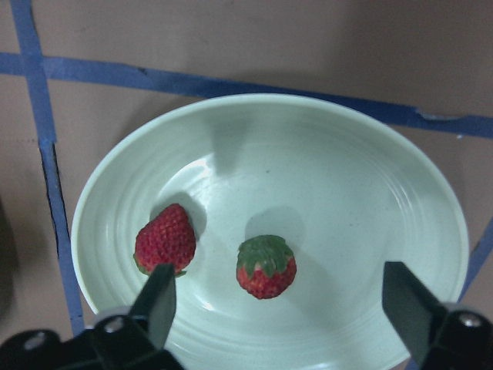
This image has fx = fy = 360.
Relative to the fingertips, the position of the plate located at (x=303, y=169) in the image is higher.
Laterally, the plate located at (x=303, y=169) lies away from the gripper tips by 0.5 inches right.
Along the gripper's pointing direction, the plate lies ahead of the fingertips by 0.8 inches.
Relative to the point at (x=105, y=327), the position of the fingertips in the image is higher.
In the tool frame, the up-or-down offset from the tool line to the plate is 1.6 inches up.
